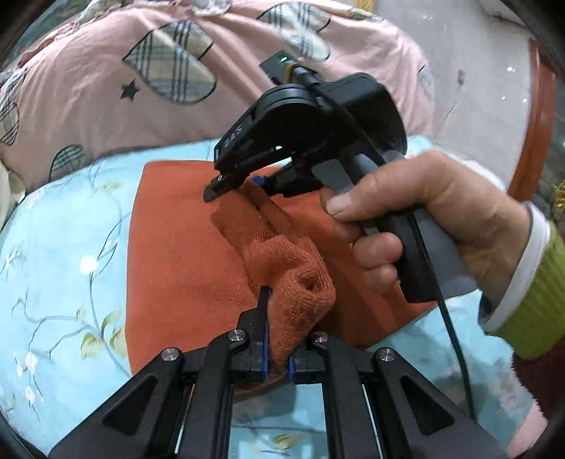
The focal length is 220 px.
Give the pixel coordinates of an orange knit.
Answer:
(184, 254)

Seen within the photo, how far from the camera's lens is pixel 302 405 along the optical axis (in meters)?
0.13

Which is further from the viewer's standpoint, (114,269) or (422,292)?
(114,269)

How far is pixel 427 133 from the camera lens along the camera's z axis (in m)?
0.59

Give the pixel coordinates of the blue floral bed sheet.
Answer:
(64, 268)

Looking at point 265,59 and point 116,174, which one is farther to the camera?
point 265,59

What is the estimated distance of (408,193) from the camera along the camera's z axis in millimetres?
88

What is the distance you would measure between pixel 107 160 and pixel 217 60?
0.978ft

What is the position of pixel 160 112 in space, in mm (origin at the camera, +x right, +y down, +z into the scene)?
(-228, -243, 327)

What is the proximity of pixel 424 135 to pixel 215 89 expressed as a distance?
69.6cm

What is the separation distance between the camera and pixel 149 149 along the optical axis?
360 mm

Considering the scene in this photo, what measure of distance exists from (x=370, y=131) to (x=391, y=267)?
0.07 meters

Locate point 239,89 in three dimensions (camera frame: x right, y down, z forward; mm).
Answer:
(-78, -296, 358)

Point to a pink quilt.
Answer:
(106,88)

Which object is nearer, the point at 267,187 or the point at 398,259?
the point at 398,259

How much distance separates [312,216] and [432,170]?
16.5 cm

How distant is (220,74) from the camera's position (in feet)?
1.06

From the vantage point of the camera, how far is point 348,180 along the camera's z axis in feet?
0.40

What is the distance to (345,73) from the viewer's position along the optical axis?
1.327 ft

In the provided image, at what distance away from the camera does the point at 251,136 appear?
112mm
